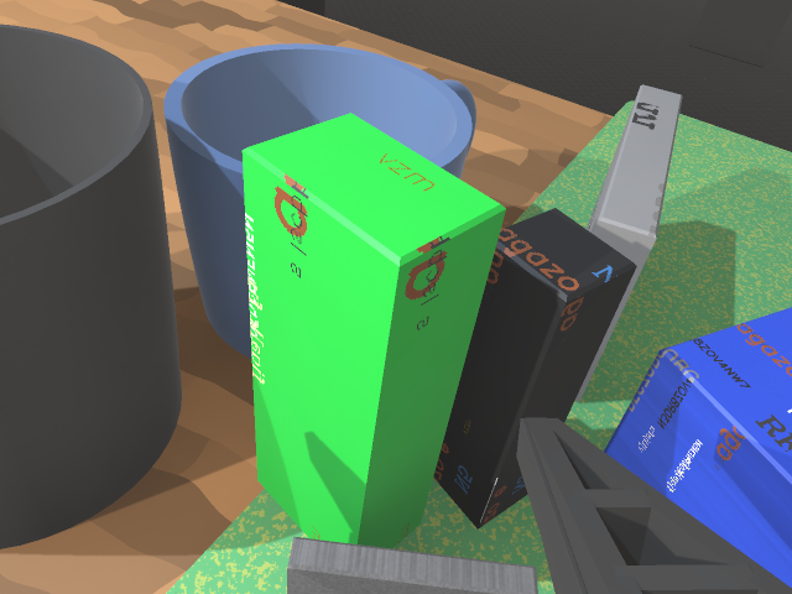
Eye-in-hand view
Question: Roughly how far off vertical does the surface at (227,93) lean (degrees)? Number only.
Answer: 2

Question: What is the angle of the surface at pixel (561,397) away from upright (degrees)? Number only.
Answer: 0

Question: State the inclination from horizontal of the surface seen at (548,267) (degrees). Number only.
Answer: 0

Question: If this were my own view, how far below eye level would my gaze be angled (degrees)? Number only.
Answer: 42

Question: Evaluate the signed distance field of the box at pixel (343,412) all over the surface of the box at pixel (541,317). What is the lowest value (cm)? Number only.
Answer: 1.2

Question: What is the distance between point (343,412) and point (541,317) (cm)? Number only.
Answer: 4.2

